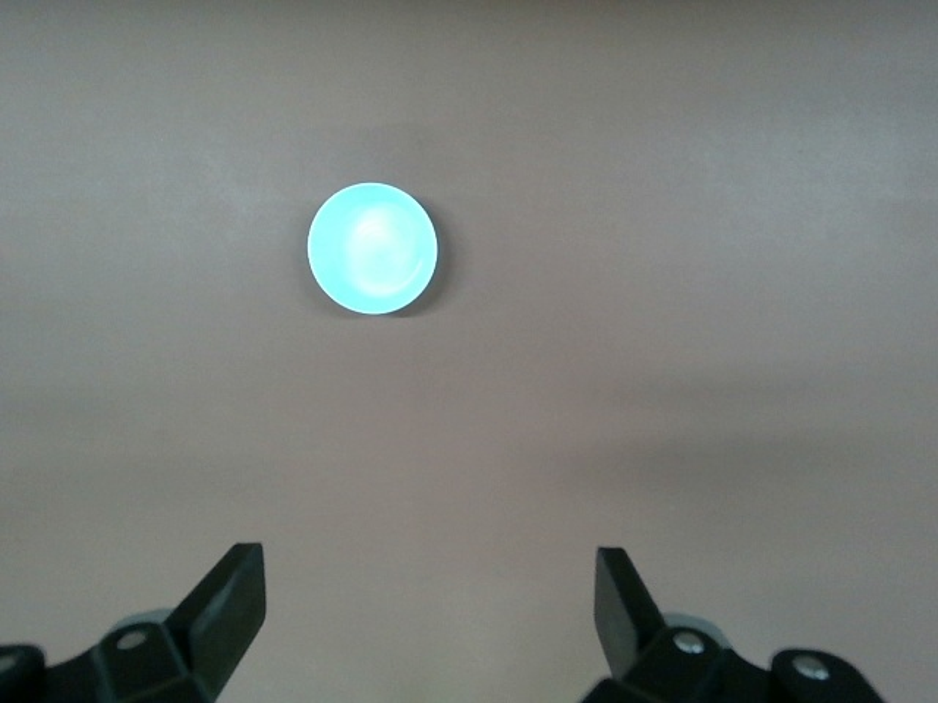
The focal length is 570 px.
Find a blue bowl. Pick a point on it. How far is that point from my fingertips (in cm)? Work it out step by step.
Where the fingertips would meet: at (435, 560), depth ≈ 16.4 cm
Blue bowl: at (374, 249), depth ≈ 55.5 cm
Forward = object depth - fingertip depth = 55.5 - 16.4 = 39.1 cm
Right of the fingertips ≈ -8.5 cm
Down from the fingertips ≈ -16.2 cm
Straight-line distance = √(forward² + right² + down²) = √(39.1² + (-8.5)² + (-16.2)²) = 43.2 cm
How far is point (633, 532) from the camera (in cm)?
61.1
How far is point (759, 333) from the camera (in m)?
0.577
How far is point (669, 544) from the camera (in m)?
0.613
